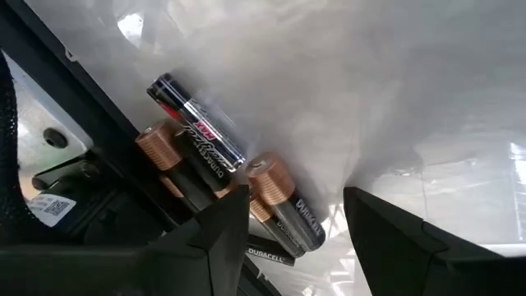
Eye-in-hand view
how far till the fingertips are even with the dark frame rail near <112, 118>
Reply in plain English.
The fingertips would draw even with the dark frame rail near <112, 118> after a forward move of 0.015 metres.
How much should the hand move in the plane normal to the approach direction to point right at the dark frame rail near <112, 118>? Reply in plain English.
Aligning the claw with the dark frame rail near <112, 118> in the gripper frame takes 0.076 metres left and 0.029 metres up.
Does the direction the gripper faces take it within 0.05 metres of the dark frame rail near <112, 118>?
No.
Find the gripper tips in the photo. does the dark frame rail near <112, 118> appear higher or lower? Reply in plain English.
The dark frame rail near <112, 118> is higher in the photo.
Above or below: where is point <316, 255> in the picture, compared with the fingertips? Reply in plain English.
In the picture, point <316, 255> is below the fingertips.
